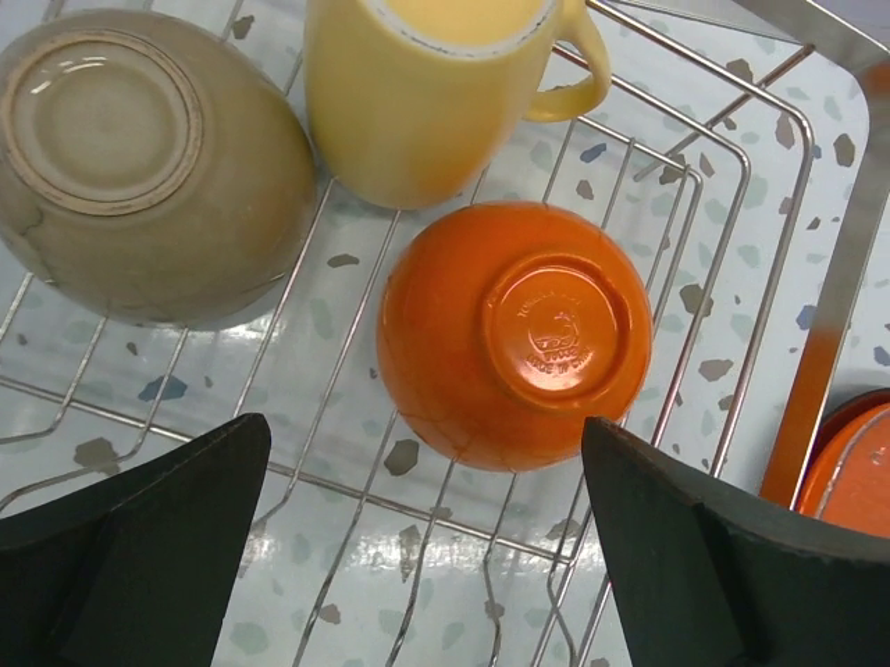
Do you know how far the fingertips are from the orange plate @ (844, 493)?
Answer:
Approximately 0.256 meters.
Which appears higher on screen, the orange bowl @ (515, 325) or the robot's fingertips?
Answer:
The orange bowl @ (515, 325).
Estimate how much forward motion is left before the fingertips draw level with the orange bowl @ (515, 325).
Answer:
Approximately 0.044 meters.
